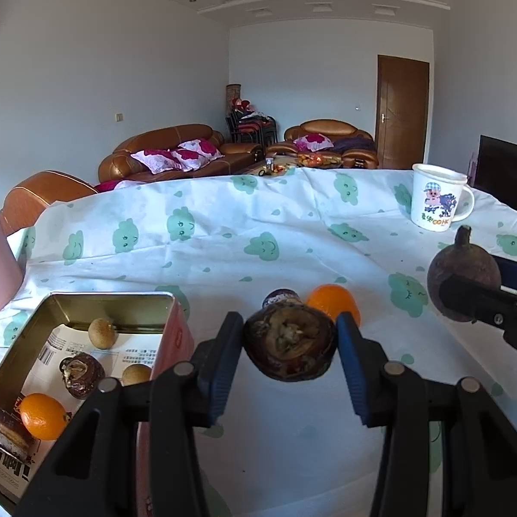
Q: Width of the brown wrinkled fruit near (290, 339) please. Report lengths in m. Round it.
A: about 0.04 m
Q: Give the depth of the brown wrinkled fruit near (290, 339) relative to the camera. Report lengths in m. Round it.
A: about 0.10 m
